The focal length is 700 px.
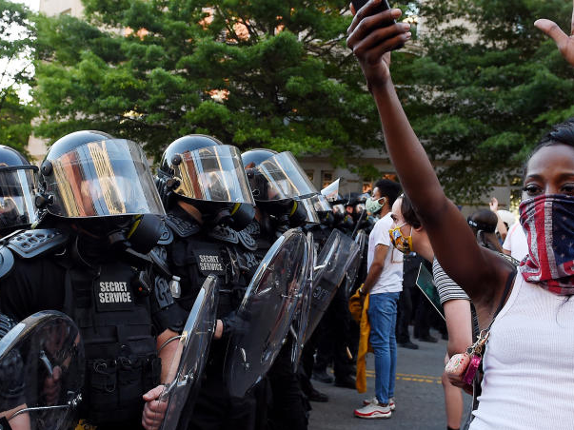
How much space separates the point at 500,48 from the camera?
58.5ft

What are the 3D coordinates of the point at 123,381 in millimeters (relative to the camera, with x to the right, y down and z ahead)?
(-624, 633, 2662)

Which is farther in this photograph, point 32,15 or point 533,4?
point 32,15

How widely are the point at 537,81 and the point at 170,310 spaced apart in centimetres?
1374

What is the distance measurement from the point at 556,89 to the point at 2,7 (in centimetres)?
1772

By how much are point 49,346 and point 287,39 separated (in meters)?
14.0

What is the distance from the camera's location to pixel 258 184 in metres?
5.52

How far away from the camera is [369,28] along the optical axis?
1572 millimetres

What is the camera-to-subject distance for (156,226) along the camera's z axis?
310 centimetres

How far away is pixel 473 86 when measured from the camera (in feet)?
54.1

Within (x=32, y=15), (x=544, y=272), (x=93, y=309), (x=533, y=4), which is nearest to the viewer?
(x=544, y=272)

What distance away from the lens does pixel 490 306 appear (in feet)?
5.86

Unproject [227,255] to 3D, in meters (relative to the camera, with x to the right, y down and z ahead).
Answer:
(-0.34, 0.23, 3.92)

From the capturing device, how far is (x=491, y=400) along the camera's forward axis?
65.4 inches

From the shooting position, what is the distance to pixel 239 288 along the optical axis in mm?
3855

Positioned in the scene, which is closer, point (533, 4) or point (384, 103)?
point (384, 103)

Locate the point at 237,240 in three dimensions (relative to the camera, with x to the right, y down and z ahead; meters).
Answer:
(-0.29, 0.15, 4.04)

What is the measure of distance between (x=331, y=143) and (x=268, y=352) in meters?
13.4

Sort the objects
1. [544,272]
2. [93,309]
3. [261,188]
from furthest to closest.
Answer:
[261,188], [93,309], [544,272]

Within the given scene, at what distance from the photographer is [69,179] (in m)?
2.95

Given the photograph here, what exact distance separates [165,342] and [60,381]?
2.76 ft

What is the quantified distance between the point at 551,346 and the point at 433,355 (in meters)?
8.70

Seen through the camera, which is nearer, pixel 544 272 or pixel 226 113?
pixel 544 272
